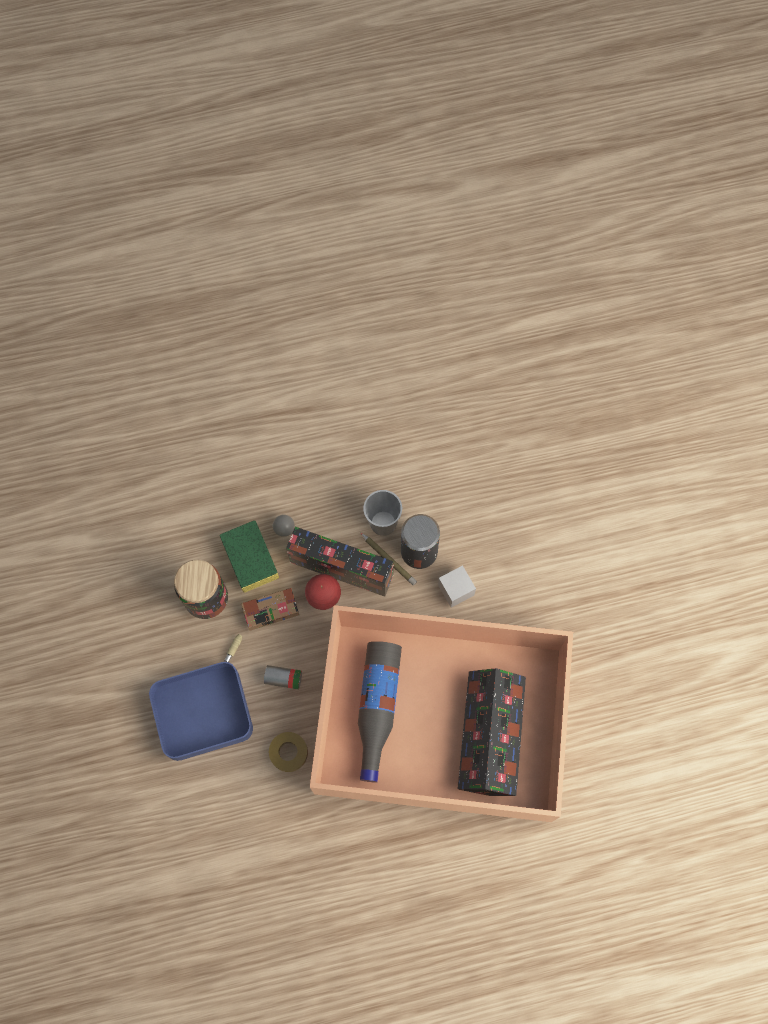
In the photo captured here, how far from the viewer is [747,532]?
2186 mm

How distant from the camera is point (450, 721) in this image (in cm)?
208.1

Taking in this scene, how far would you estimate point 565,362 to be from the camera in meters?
2.29

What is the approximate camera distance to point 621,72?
2500mm

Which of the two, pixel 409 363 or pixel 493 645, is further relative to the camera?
pixel 409 363

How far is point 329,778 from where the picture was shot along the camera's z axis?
6.734 feet

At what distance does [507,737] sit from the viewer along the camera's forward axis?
2.00 metres

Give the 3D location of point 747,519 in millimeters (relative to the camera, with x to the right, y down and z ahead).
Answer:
(657, 14, 2194)

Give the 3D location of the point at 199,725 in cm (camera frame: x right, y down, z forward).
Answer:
(-31.7, 36.6, 208.2)

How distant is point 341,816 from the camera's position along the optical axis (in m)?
2.04

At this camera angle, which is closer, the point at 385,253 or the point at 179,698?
the point at 179,698

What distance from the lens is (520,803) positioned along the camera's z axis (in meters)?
2.04

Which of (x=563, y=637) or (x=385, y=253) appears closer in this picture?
(x=563, y=637)

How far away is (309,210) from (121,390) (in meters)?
0.52

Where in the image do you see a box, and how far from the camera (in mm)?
[270,609], 2124 mm

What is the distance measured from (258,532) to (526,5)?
128.5 cm

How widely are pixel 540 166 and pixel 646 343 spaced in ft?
1.42

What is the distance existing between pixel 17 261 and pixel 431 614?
107.0 centimetres

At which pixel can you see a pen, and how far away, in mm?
[388,557], 2166 mm
